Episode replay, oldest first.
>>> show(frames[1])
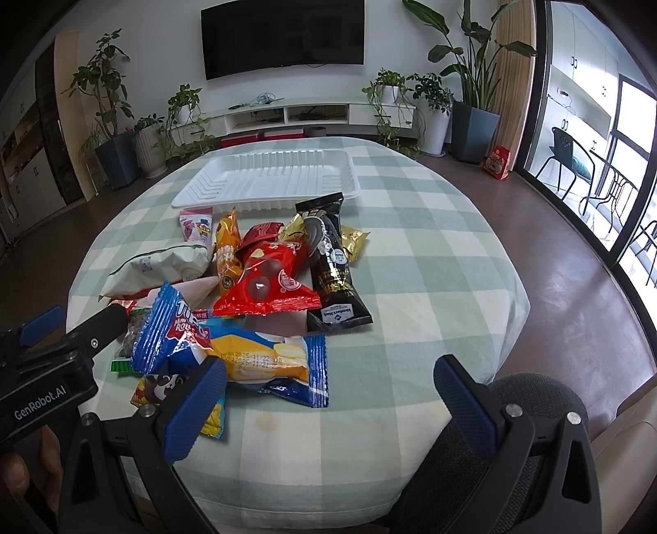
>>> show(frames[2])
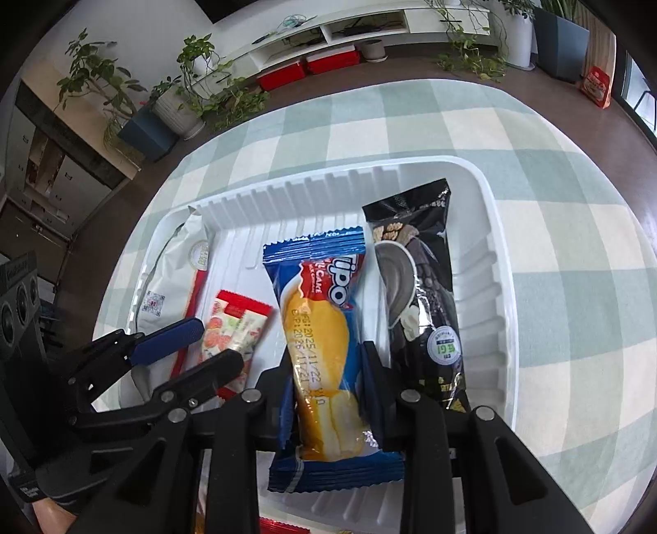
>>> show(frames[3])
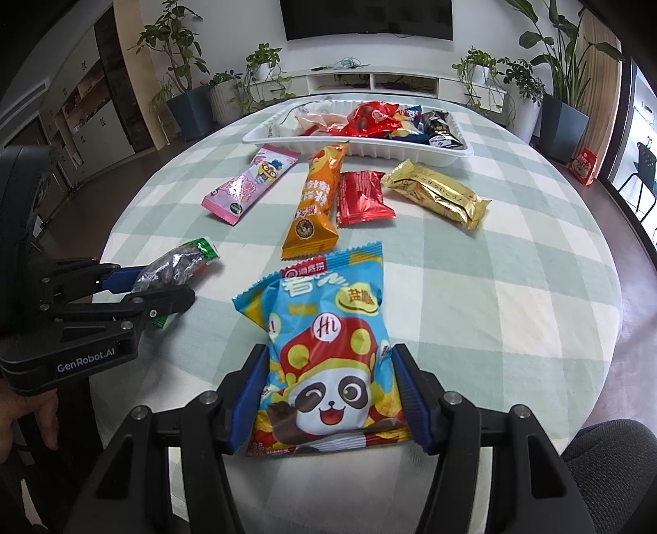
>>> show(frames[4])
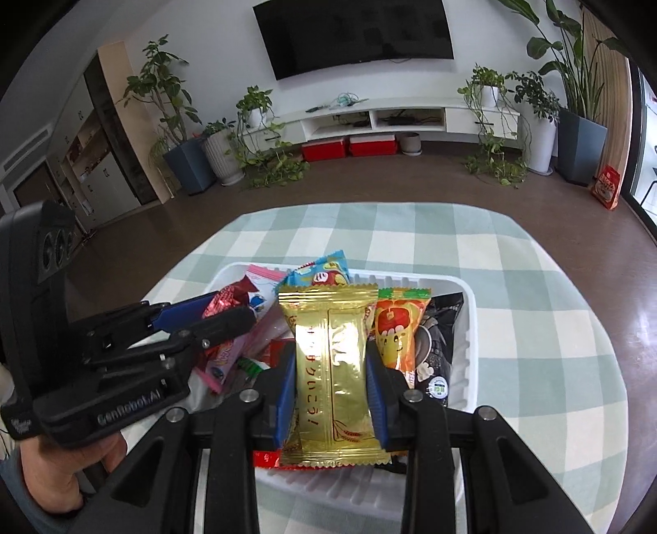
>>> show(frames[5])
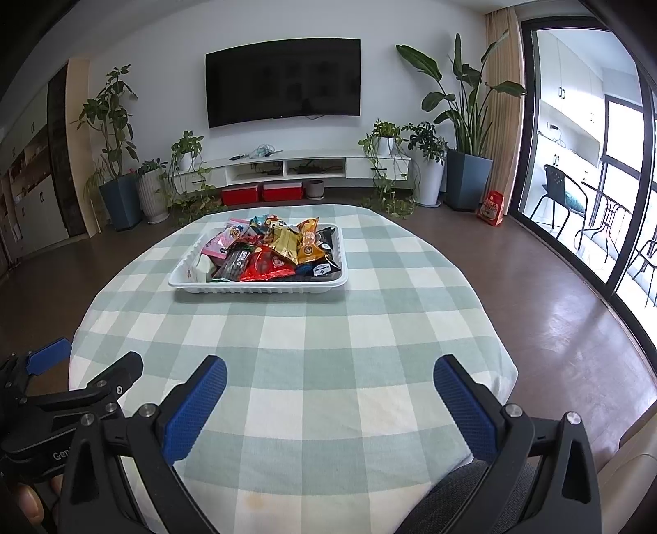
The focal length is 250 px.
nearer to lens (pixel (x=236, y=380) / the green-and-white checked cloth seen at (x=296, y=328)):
Pixel (x=236, y=380)
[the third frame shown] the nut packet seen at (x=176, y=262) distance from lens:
15.0 centimeters
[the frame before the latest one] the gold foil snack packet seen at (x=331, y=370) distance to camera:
10.0 centimeters
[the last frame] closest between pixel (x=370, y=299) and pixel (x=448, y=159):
Pixel (x=370, y=299)
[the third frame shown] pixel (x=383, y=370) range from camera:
9.1 centimeters
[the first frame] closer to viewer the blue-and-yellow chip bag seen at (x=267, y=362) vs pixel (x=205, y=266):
The blue-and-yellow chip bag seen at (x=267, y=362)
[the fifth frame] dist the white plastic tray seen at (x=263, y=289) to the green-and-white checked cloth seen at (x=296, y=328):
8.3 centimeters
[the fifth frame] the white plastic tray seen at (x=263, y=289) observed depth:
34.4 centimeters
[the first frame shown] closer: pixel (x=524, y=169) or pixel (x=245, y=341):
Pixel (x=245, y=341)
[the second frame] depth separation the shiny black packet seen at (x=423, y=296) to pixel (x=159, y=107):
111.5 centimeters
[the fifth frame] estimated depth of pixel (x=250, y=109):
169.9 centimeters
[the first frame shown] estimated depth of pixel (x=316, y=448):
13.8 centimeters
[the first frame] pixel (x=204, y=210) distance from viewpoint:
30.2 centimeters
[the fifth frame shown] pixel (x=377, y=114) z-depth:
183.6 centimeters
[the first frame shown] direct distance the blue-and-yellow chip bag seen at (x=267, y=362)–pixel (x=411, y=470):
11.9 centimeters
